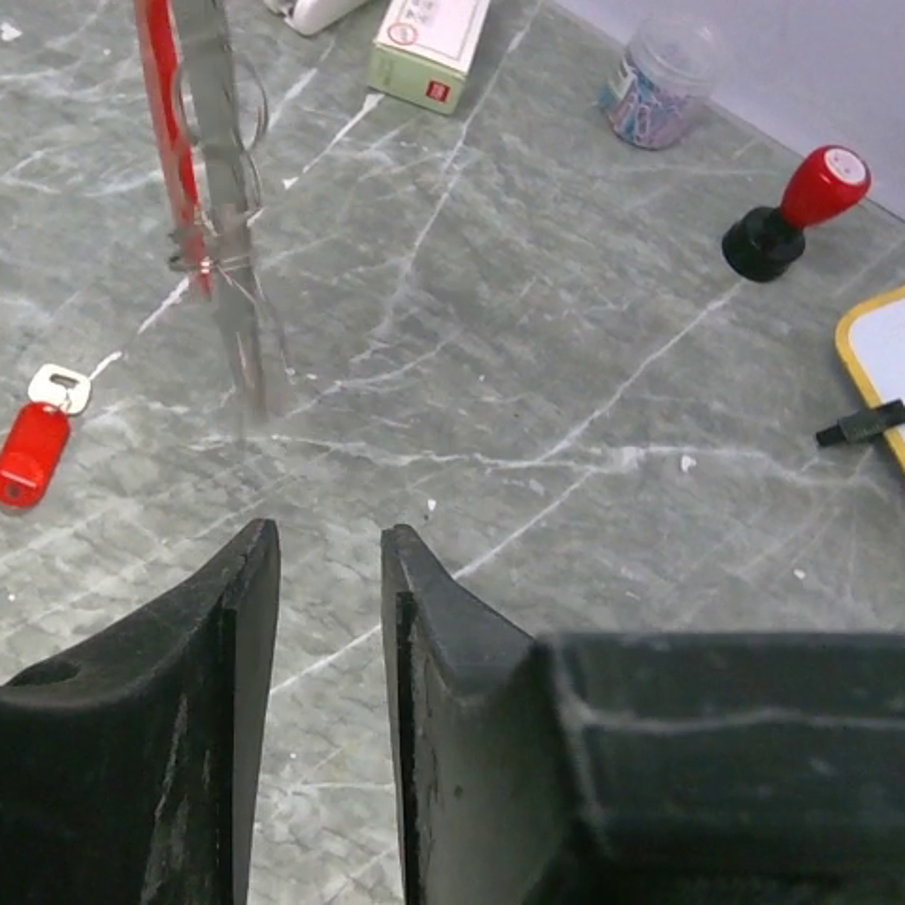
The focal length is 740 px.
**Question:** How far to the left or right of where the gripper is pointing is the red fob located at x=32, y=447 (mm)?
**Answer:** 136 mm left

**Question:** Along the approach vector, what's the offset from the TCP to the red fob located at x=32, y=447 (mm)?
**Answer:** 116 mm

